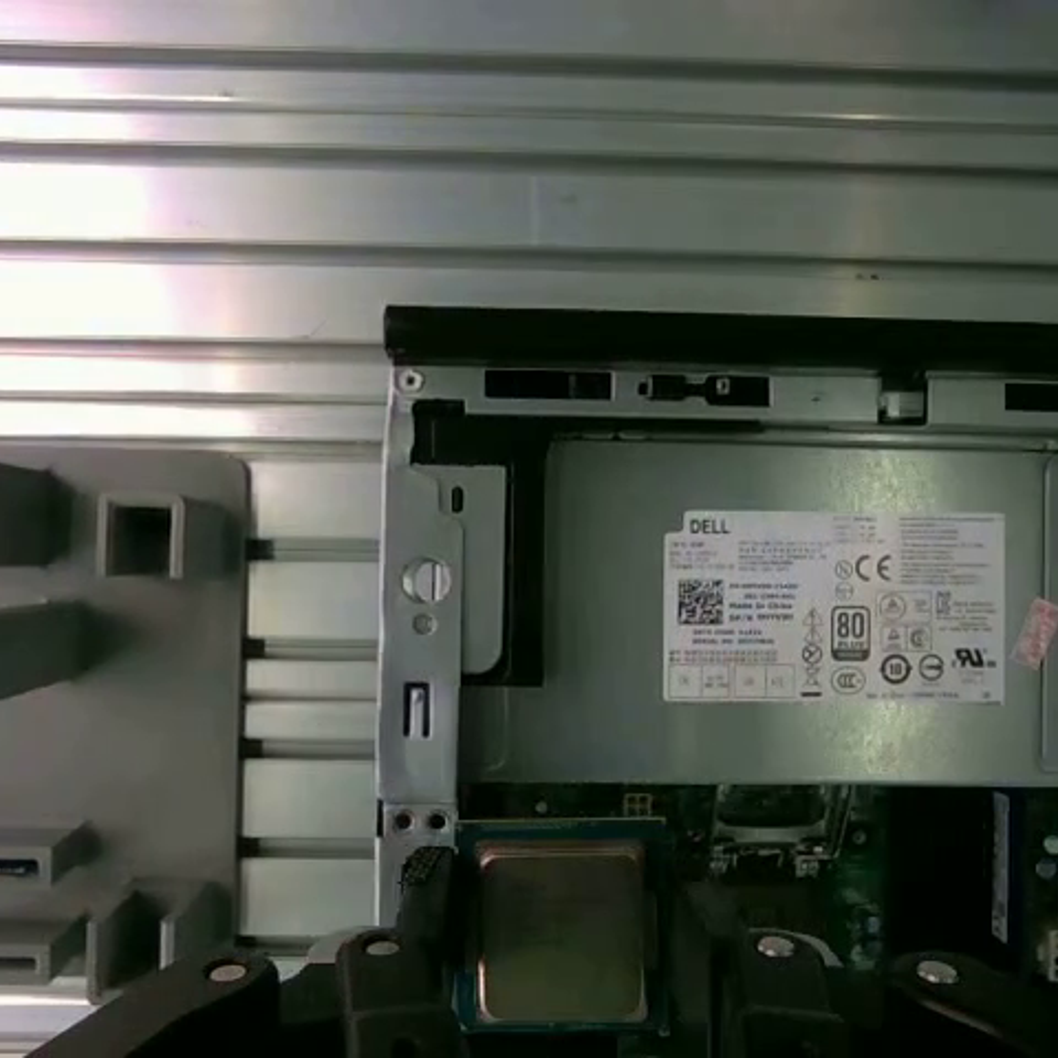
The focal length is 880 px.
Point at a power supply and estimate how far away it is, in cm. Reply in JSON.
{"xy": [796, 620], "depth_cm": 19.5}
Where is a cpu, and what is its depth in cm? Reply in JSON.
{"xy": [560, 929], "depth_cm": 15.1}
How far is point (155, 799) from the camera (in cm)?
34.3
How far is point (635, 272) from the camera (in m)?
0.355
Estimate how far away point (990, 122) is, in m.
0.358
